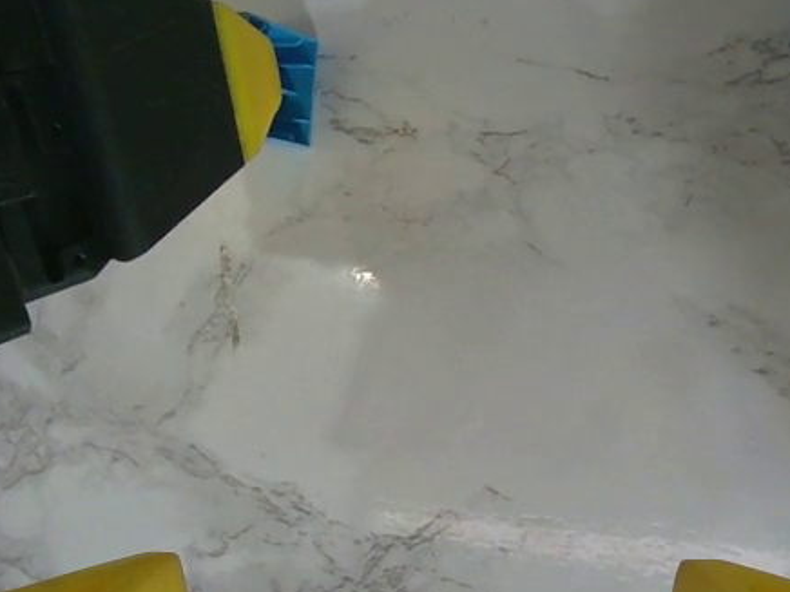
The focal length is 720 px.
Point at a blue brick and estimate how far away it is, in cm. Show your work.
Location: (294, 49)
Edge pixels: (280, 26), (305, 145)
Size in pixels = √((305 − 280)² + (145 − 26)²) = 122 px
Real size ≈ 3.3 cm
Depth = focal length × real size / size in pixels = 720 × 3.3 / 122 = 19.5 cm
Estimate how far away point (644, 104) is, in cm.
17.1
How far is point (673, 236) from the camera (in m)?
0.171
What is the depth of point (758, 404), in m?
0.166
